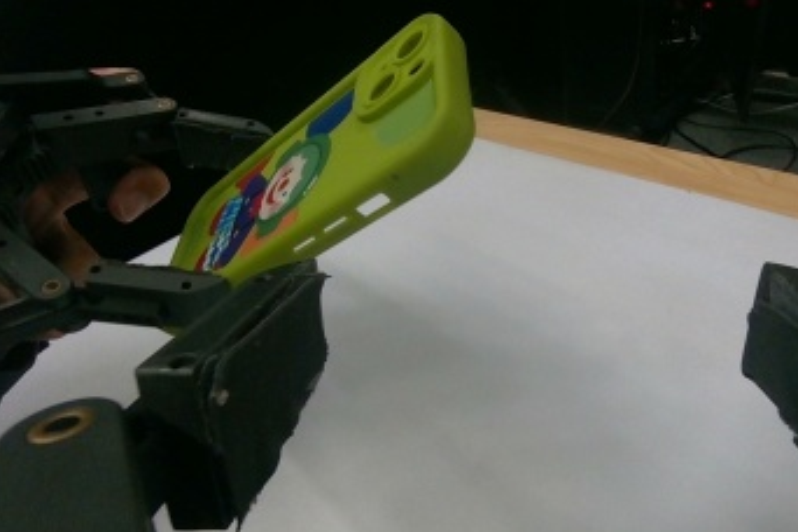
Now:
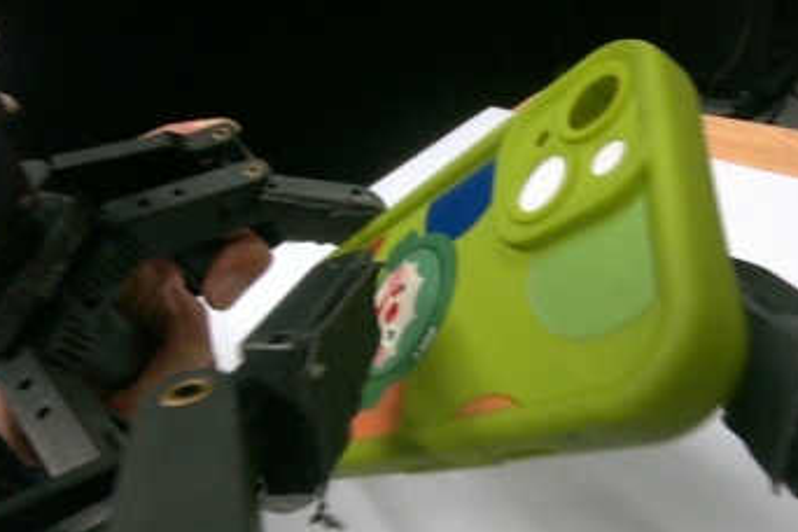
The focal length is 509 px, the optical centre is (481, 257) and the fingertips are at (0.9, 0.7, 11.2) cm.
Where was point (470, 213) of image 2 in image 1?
[339, 117]
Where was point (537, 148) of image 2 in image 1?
[381, 72]
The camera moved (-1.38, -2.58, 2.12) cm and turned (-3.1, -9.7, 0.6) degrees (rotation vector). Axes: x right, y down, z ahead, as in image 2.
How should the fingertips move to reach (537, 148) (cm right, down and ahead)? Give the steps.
In image 1: (381, 72)
Lens distortion: small
Without the rotation = (381, 72) rotated by (3.1, 9.7, -0.6) degrees = (465, 45)
Disparity in y = 45 - 148 = -103 px
Pixels from centre = 45 - 257 = -212 px
Depth = (focal length * move down - pixels from centre * move ahead) / disparity = (509 * (-2.58) - (-212) * 2.12) / (-103) = (-1313.22 - (-449.44)) / (-103) = -863.78 / (-103) = 8.4 cm
Right of the camera = (x - centre x) * depth / focal length = (537 - 481) * 8.4 / 509 = 0.9 cm
Down from the camera = (y - centre y) * depth / focal length = (148 - 257) * 8.4 / 509 = -1.8 cm
From the fingertips = (right, down, depth) - fingertips = (0.9, -1.8, 8.4) - (0.9, 0.7, 11.2) = (0.0, -2.5, -2.8) cm
Is that point where the fingertips would close? no
